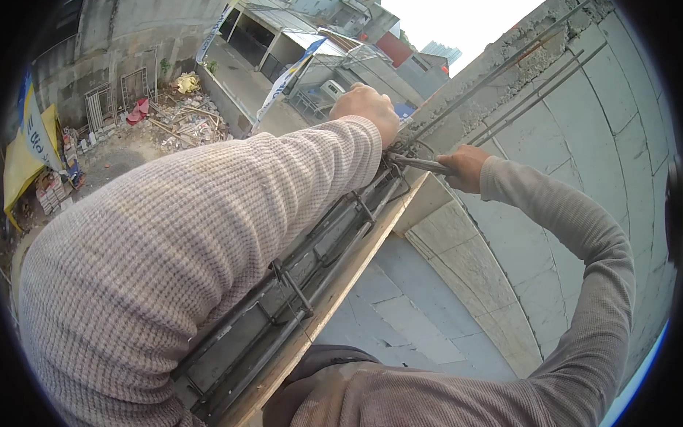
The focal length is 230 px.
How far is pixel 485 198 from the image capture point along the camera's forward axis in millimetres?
344

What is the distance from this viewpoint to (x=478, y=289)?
0.623 m

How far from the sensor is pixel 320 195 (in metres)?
0.148

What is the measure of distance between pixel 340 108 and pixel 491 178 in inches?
10.48

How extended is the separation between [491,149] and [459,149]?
0.826ft

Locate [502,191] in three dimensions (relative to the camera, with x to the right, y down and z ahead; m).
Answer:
(0.267, -0.036, 0.301)

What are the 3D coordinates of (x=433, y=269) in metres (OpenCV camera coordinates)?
(0.301, 0.184, 0.676)

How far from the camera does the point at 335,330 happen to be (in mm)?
1247

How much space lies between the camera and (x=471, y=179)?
33.9cm

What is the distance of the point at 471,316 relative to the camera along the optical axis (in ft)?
2.291

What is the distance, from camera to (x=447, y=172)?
0.388 m

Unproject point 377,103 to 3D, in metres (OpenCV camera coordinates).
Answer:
(0.039, -0.122, 0.226)

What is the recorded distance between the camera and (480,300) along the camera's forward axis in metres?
0.639

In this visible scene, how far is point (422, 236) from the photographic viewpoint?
62.6cm
